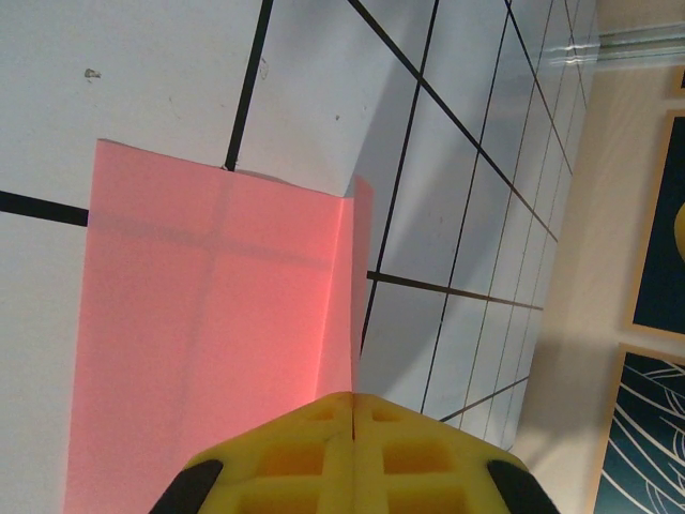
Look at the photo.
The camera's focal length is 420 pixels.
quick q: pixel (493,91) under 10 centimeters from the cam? no
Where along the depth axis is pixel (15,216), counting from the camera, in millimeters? about 86 millimeters
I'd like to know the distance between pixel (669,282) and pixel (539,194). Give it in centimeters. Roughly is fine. about 29 centimeters
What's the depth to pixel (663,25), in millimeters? about 600 millimeters
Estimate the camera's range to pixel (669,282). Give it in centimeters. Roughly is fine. about 59 centimeters
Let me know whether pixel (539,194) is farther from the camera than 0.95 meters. no
